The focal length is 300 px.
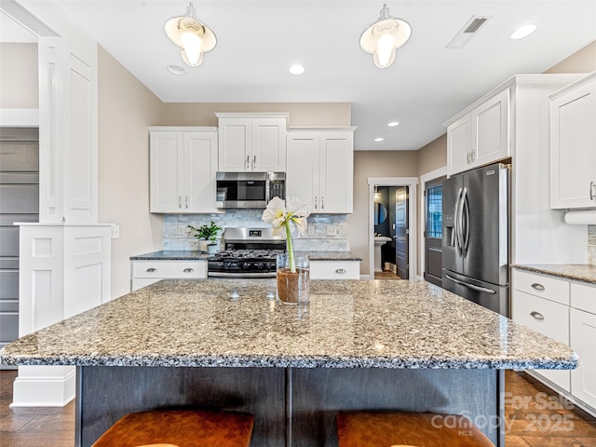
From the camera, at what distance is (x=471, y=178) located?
2.73 m

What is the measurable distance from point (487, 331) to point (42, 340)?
4.07 ft

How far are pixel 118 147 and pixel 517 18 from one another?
3349mm

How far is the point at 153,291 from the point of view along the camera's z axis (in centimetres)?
142

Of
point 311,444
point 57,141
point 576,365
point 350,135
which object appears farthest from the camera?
point 350,135

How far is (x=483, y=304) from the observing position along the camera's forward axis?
262 cm

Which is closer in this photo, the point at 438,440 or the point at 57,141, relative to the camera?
the point at 438,440

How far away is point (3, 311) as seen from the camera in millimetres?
2578

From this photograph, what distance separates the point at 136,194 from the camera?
312cm

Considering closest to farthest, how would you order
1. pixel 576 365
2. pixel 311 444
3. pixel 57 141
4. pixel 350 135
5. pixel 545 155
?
pixel 576 365, pixel 311 444, pixel 57 141, pixel 545 155, pixel 350 135

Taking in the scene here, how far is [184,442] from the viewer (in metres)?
0.76

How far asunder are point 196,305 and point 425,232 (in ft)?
18.5

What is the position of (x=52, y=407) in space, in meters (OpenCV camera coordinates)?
(-1.66, 1.24, 2.04)

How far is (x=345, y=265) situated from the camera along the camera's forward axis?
10.1 feet

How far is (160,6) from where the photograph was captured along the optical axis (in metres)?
2.04

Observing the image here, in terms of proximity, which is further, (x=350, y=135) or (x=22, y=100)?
(x=350, y=135)

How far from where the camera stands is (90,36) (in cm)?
238

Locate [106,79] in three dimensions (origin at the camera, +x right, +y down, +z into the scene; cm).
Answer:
(-165, -124, 261)

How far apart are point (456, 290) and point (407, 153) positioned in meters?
3.97

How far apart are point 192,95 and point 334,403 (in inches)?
137

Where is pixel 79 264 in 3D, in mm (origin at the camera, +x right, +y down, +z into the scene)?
(-1574, 292, 2180)

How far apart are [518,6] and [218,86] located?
8.50 ft

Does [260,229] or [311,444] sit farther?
[260,229]
